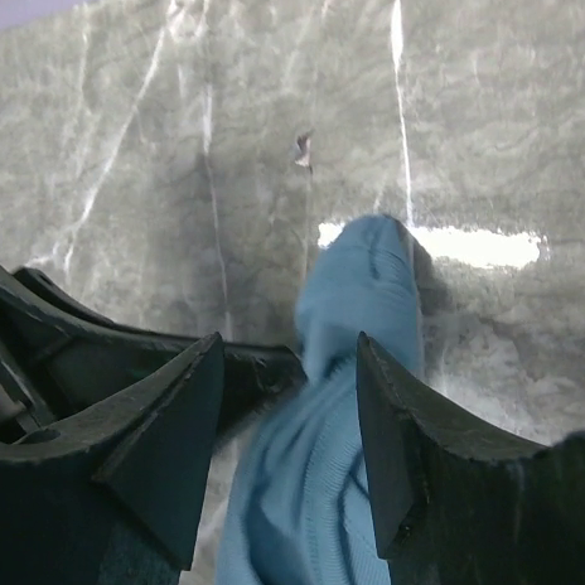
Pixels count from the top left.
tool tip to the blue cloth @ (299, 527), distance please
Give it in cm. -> Around 10.9 centimetres to the blue cloth @ (299, 527).
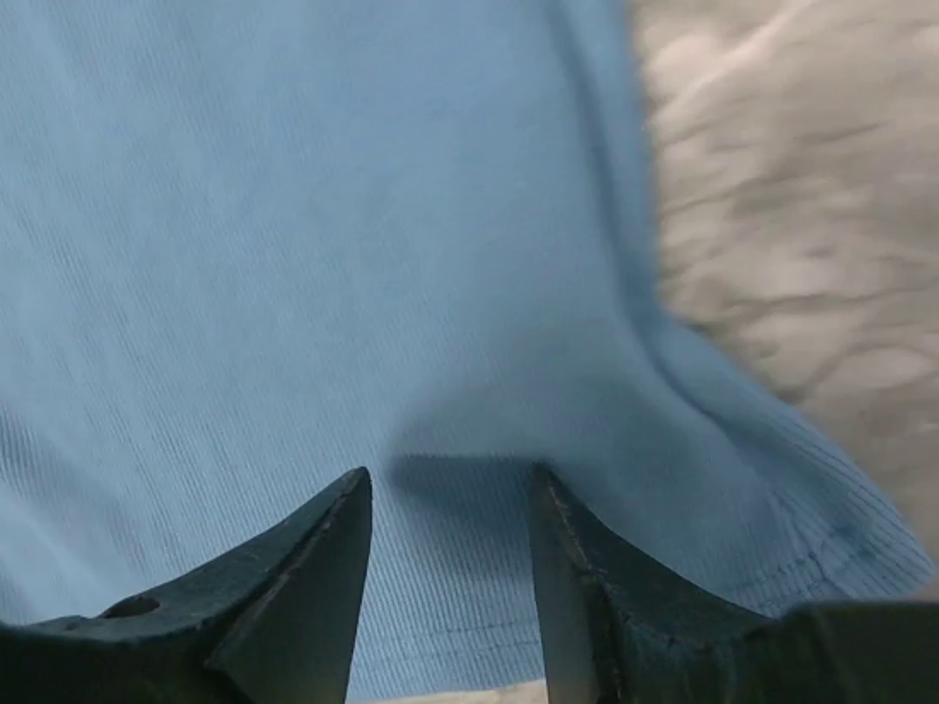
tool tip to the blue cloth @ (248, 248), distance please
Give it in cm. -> Around 7.3 centimetres to the blue cloth @ (248, 248).
